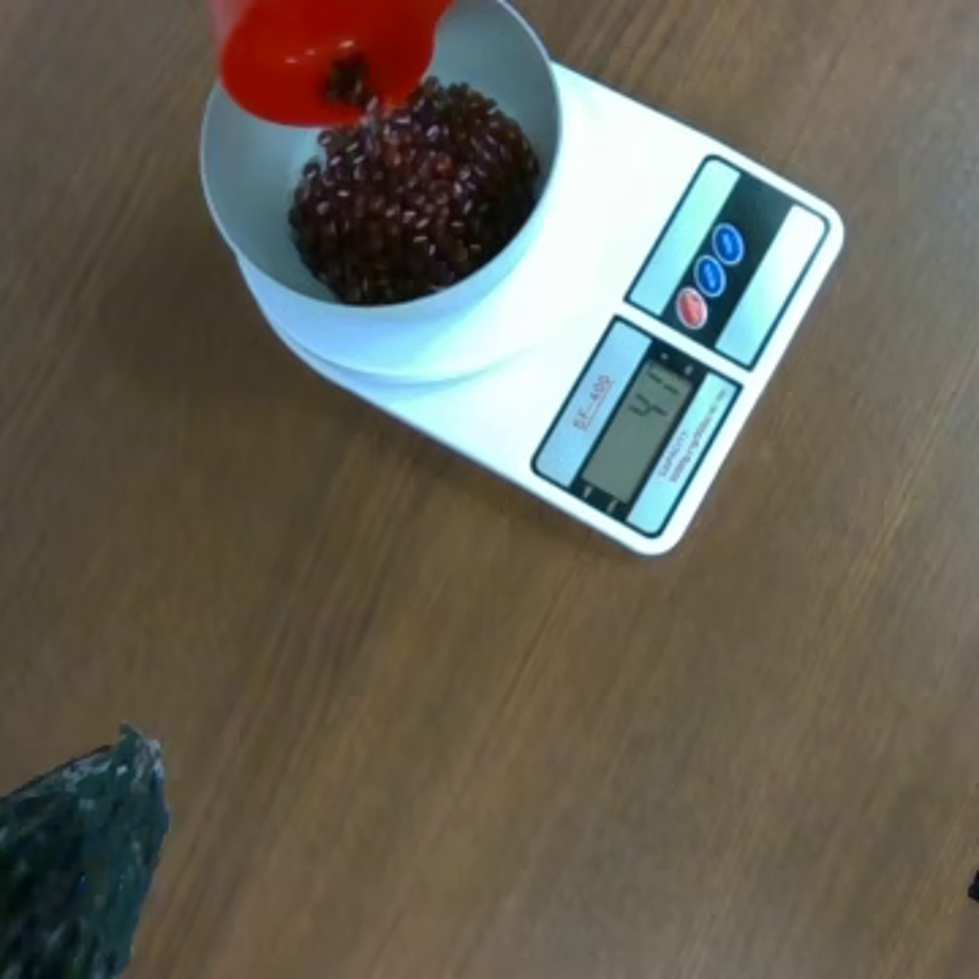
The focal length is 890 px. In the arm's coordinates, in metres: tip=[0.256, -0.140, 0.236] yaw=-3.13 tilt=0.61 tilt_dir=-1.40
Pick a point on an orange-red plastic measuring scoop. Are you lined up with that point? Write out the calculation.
Orange-red plastic measuring scoop: at (289, 39)
Where the gripper would land if lowered vertically: (656, 676)
Offset right in the picture ≈ -0.094 m
Offset up in the picture ≈ 0.174 m
Picture right, in the arm's axes = (cos(yaw), sin(yaw)) = (cos(-3.13), sin(-3.13)) = (-1.000, -0.012)
Picture up, in the arm's axes = (-sin(yaw), cos(yaw)) = (0.012, -1.000)
Move = offset right × picture right + offset up × picture up = -0.094 × (-1.000, -0.012) + 0.174 × (0.012, -1.000) = (0.096, -0.173) m
Goal = tip + move = (0.256, -0.140) + (0.096, -0.173) = (0.352, -0.313) m
Length of the move = √(0.096² + (-0.173)²) = 0.198 m
Lined up (within 0.02 m)? 0.198 ≥ 0.02, so no
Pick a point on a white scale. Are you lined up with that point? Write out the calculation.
White scale: at (656, 295)
Where the gripper would land if lowered vertically: (656, 676)
Offset right in the picture ≈ 0.001 m
Offset up in the picture ≈ 0.144 m
Picture right, in the arm's axes = (cos(yaw), sin(yaw)) = (cos(-3.13), sin(-3.13)) = (-1.000, -0.012)
Picture up, in the arm's axes = (-sin(yaw), cos(yaw)) = (0.012, -1.000)
Move = offset right × picture right + offset up × picture up = 0.001 × (-1.000, -0.012) + 0.144 × (0.012, -1.000) = (0.001, -0.144) m
Goal = tip + move = (0.256, -0.140) + (0.001, -0.144) = (0.257, -0.284) m
Length of the move = √(0.001² + (-0.144)²) = 0.144 m
Lined up (within 0.02 m)? 0.144 ≥ 0.02, so no
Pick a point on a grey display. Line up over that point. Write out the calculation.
Grey display: at (656, 395)
Where the gripper would land if lowered vertically: (656, 676)
Offset right in the picture ≈ 0.000 m
Offset up in the picture ≈ 0.105 m
Picture right, in the arm's axes = (cos(yaw), sin(yaw)) = (cos(-3.13), sin(-3.13)) = (-1.000, -0.012)
Picture up, in the arm's axes = (-sin(yaw), cos(yaw)) = (0.012, -1.000)
Move = offset right × picture right + offset up × picture up = 0.000 × (-1.000, -0.012) + 0.105 × (0.012, -1.000) = (0.001, -0.105) m
Goal = tip + move = (0.256, -0.140) + (0.001, -0.105) = (0.257, -0.245) m
Length of the move = √(0.001² + (-0.105)²) = 0.105 m
Lined up already (within 0.02 m)? 0.105 ≥ 0.02, so no
